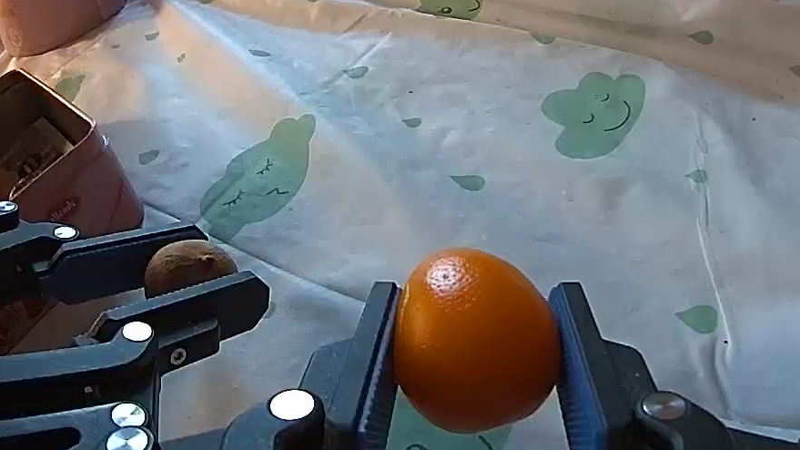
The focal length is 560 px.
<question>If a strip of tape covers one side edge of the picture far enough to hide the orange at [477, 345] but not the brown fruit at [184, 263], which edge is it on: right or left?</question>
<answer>right</answer>
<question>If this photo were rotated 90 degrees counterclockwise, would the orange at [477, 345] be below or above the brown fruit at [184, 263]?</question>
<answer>above</answer>
